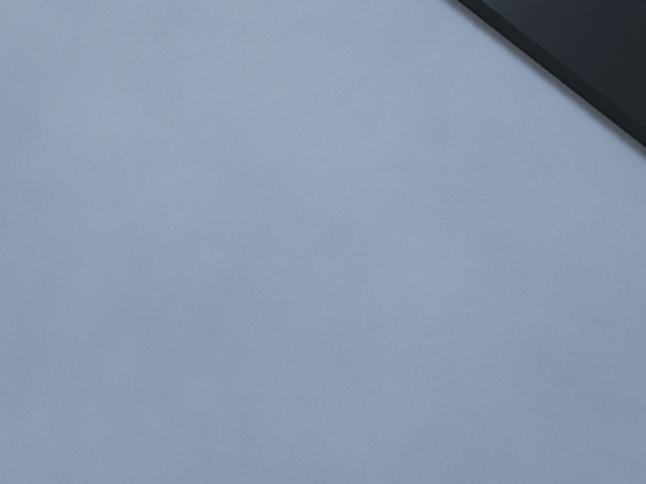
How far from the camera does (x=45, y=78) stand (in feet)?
0.622

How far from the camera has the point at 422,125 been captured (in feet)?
0.545

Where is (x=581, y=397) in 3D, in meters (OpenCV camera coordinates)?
(0.059, 0.035, 0.160)

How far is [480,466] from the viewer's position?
16.7 cm

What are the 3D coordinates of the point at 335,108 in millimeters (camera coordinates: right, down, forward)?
(3, -32, 171)

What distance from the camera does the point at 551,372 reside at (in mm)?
162

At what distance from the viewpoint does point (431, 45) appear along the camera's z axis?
16.4 cm

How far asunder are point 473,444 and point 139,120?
0.377ft

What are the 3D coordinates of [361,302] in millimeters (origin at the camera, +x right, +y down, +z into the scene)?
(9, 15, 172)

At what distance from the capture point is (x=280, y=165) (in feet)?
0.574

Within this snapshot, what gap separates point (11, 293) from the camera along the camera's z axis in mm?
195

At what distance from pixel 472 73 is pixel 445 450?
0.291 ft

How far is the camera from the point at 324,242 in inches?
6.82

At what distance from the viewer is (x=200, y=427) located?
0.184 meters
